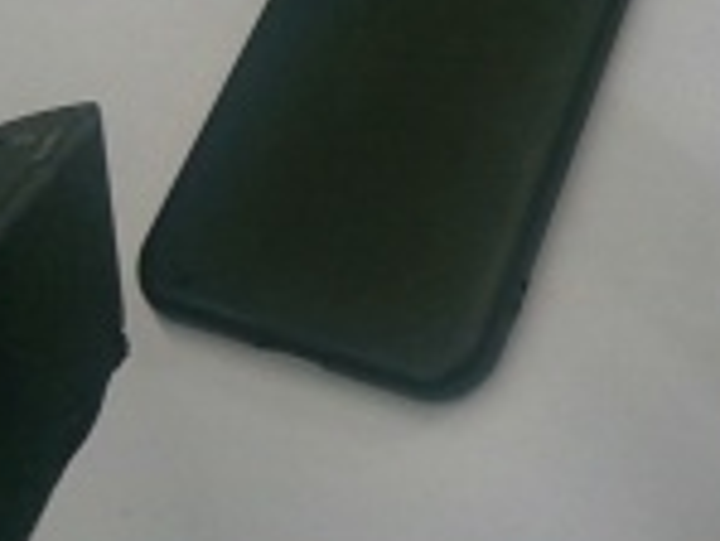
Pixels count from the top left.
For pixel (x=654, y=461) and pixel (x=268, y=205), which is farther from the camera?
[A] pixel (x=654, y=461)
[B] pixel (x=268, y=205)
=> B
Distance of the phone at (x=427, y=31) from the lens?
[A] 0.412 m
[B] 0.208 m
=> B
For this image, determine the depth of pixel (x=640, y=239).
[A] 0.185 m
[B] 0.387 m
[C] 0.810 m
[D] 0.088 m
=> A
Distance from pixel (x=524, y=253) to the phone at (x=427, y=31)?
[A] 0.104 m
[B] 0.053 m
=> B
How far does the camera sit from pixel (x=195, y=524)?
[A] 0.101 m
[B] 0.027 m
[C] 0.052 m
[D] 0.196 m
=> D
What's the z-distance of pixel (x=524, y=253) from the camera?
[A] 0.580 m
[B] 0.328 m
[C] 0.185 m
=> C
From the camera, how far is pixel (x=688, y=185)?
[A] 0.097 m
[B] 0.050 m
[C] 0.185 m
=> C
